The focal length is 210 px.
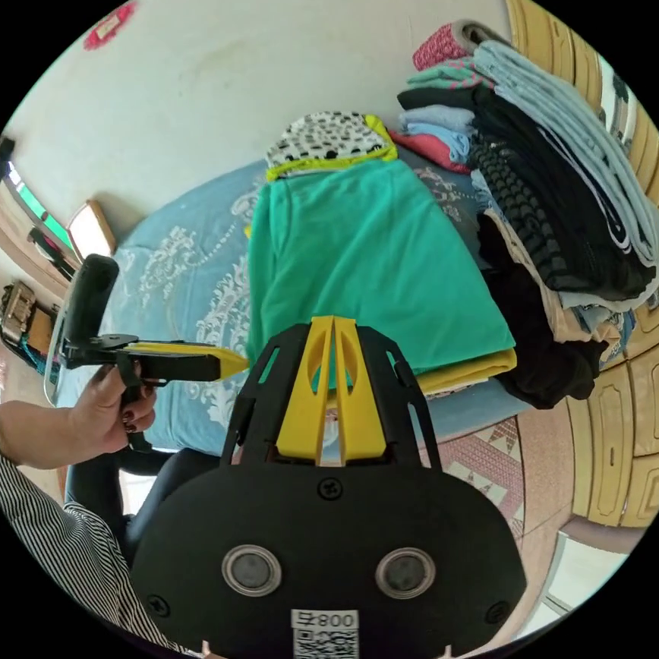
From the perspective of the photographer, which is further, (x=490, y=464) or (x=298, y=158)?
(x=490, y=464)

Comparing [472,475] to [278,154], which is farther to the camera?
[472,475]

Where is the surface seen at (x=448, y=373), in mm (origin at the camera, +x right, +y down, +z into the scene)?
(162, 61, 260)

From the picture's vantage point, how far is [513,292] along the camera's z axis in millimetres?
330

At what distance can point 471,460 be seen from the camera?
763 mm

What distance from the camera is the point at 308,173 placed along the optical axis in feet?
1.667

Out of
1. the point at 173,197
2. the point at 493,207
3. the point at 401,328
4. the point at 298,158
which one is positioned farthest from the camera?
the point at 173,197

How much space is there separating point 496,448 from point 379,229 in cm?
112.8

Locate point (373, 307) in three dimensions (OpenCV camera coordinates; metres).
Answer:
(0.060, -0.029, 0.283)

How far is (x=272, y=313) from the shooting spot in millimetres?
288

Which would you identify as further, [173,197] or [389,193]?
[173,197]

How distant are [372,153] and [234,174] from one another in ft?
2.558

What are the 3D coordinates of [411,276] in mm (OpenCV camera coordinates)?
(120, -77, 291)

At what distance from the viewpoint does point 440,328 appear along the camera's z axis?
0.263 m

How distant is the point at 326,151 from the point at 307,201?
0.299m

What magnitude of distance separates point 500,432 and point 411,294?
3.407ft

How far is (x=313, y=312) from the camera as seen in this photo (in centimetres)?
29.0

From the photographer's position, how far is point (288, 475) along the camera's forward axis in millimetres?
48

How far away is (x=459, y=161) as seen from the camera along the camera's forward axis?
0.481 meters

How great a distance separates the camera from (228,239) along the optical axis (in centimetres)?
63.0

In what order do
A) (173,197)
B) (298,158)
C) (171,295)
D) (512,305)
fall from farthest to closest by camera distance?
1. (173,197)
2. (171,295)
3. (298,158)
4. (512,305)

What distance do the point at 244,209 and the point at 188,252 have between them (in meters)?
0.270

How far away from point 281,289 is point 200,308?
0.383 meters
